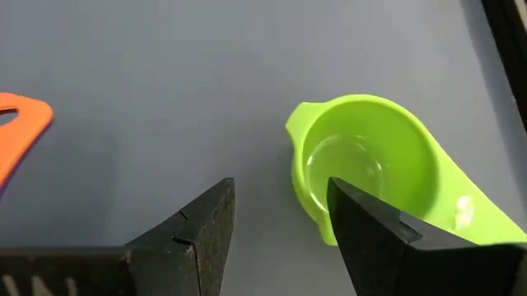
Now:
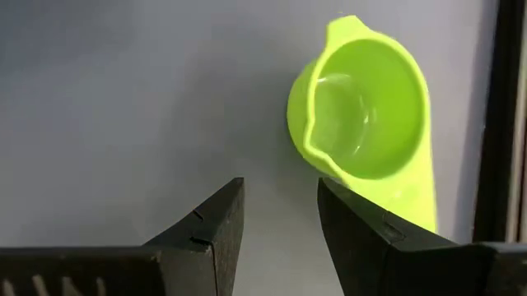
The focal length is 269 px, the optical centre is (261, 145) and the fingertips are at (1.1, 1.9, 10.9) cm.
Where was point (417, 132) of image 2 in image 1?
[430, 163]
